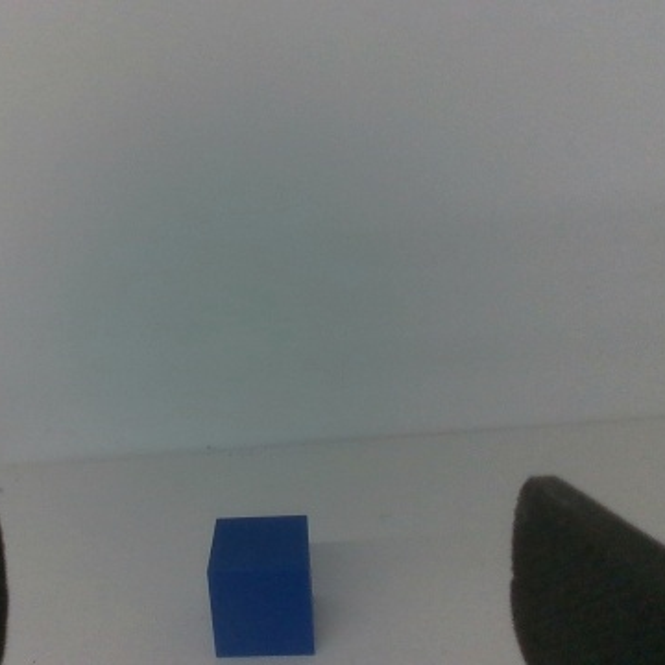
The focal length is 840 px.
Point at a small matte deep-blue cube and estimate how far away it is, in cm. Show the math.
Location: (257, 571)
Opposite edges: (210, 588), (311, 584)
Size in pixels = √((311 − 210)² + (588 − 584)²) = 101 px
Actual size ≈ 5.0 cm
Depth = focal length × actual size / size in pixels = 840 × 5.0 / 101 = 41.6 cm
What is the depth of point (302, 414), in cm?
65.2
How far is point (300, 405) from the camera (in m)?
0.65
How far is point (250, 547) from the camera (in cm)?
42.8
